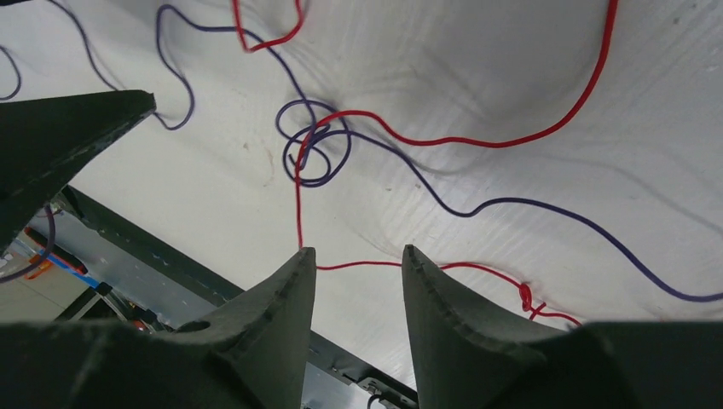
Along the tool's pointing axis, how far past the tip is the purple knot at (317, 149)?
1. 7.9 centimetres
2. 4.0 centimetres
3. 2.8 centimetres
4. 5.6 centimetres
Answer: 4.
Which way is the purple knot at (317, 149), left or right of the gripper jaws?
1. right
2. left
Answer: 2.
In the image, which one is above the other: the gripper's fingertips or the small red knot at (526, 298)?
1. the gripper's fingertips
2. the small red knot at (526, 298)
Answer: 1.
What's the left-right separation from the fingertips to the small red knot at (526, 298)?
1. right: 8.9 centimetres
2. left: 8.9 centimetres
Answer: 1.
